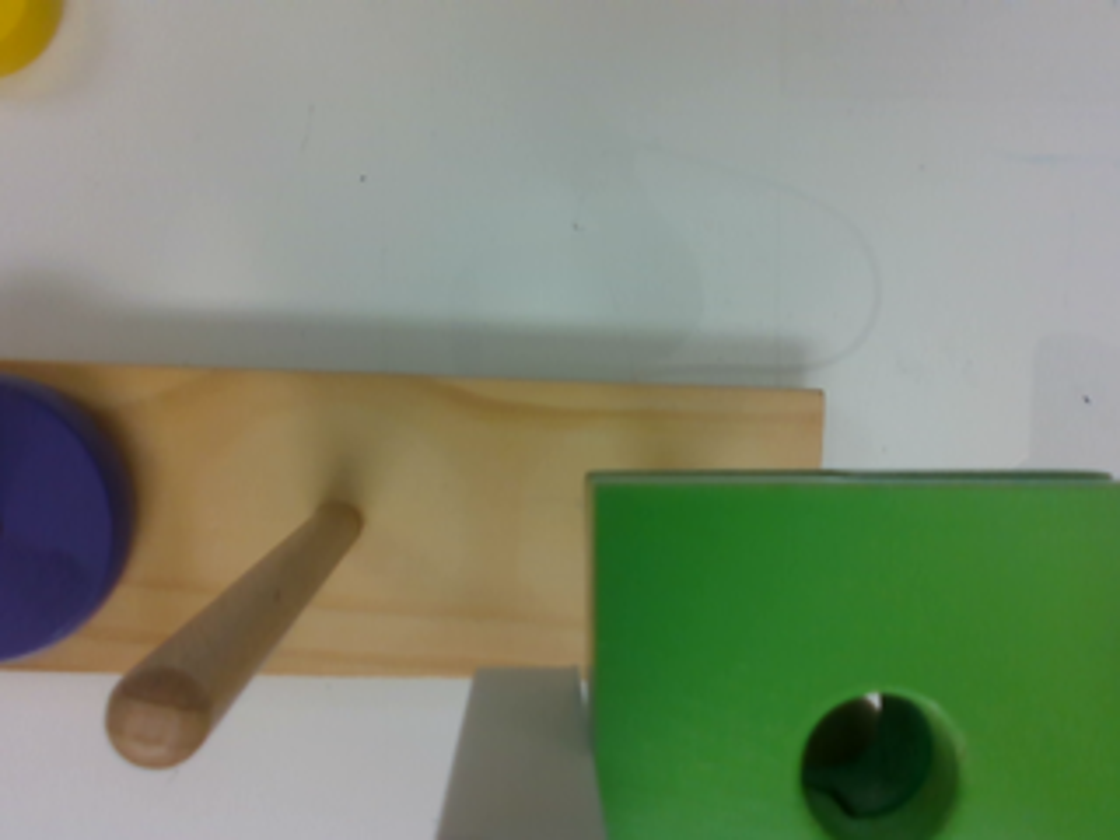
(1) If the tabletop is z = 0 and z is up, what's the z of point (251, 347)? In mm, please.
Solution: Its height is 0 mm.
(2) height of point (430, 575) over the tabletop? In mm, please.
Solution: Its height is 18 mm.
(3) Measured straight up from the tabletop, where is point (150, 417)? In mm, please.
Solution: It's 21 mm up.
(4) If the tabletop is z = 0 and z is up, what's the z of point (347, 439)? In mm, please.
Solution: Its height is 19 mm.
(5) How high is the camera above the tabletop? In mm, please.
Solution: It's 328 mm up.
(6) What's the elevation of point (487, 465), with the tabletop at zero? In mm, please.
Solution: Its height is 19 mm.
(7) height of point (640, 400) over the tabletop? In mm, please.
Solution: Its height is 21 mm.
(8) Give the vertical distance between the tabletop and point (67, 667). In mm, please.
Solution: Its height is 16 mm.
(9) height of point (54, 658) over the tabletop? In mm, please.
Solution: Its height is 16 mm.
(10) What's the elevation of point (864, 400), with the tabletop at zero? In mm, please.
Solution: Its height is 0 mm.
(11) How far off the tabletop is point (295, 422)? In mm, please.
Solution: Its height is 20 mm.
